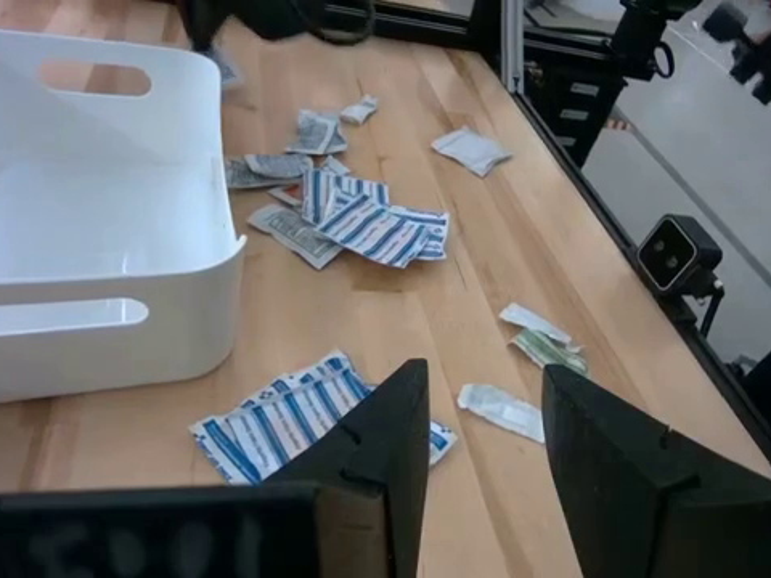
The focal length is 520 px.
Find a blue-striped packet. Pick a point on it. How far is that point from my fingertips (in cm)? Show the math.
Where the fingertips would meet: pixel (492, 384), depth ≈ 11.0 cm
Blue-striped packet: pixel (370, 232), depth ≈ 35.0 cm
Forward = object depth − fingertip depth = 35.0 − 11.0 = 24.0 cm
Right of the fingertips ≈ -6.0 cm
Down from the fingertips ≈ -6.1 cm
Distance = √(forward² + right² + down²) = √(24.0² + (-6.0)² + (-6.1)²) = 25.5 cm
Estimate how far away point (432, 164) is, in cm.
45.0
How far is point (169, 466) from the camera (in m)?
0.223
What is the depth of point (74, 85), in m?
0.399
